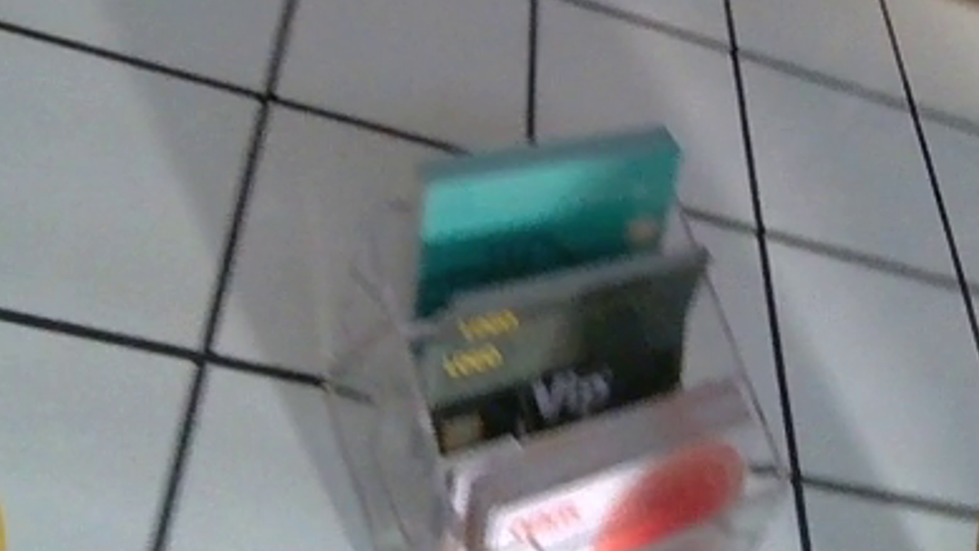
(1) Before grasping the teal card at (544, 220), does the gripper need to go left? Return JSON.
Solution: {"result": false}
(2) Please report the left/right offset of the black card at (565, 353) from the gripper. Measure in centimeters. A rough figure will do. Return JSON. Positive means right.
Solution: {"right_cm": 2}
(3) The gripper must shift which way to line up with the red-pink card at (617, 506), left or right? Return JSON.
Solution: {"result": "right"}
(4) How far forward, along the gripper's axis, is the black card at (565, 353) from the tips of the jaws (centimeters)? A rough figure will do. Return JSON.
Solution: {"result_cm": 15}
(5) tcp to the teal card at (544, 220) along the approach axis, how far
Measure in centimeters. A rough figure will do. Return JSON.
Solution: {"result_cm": 17}
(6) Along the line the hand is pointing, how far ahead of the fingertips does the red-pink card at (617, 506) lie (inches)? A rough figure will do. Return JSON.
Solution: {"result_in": 5}
